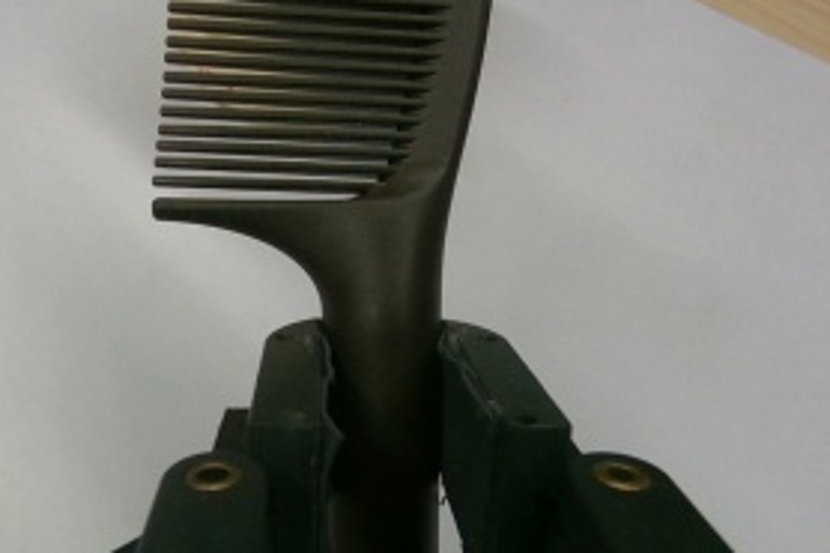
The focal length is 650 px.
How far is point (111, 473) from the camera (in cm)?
18.8
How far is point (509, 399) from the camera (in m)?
0.08
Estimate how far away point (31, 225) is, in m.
0.23
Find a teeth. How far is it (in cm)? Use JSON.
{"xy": [303, 58], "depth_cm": 10.0}
